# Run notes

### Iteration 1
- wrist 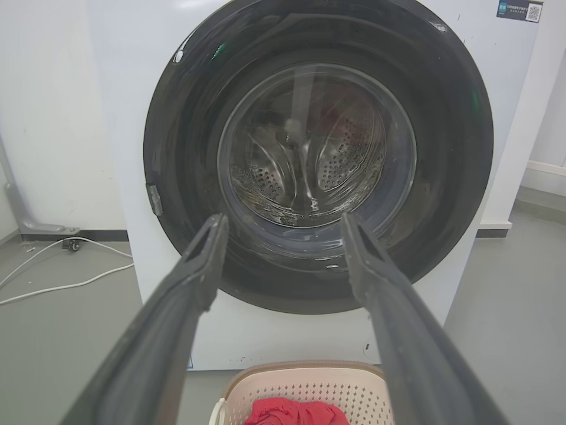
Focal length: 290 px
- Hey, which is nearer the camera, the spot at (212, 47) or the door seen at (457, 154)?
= spot at (212, 47)

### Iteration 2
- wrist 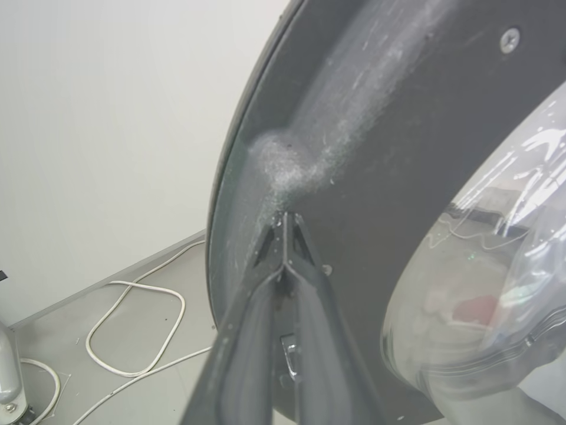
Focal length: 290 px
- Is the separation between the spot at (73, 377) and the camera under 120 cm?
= yes

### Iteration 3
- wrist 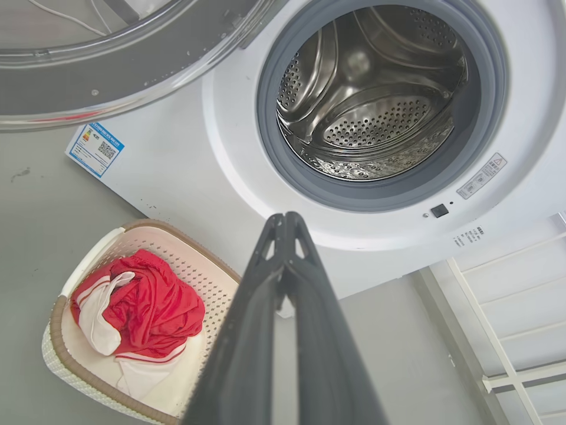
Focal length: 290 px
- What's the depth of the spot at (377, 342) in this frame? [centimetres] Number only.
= 106.8
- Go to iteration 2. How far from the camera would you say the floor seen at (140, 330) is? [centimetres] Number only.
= 73.3
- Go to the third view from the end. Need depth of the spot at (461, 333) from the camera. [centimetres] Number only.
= 77.7
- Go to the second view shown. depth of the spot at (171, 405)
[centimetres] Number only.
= 58.4
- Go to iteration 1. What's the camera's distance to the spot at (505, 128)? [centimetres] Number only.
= 42.7
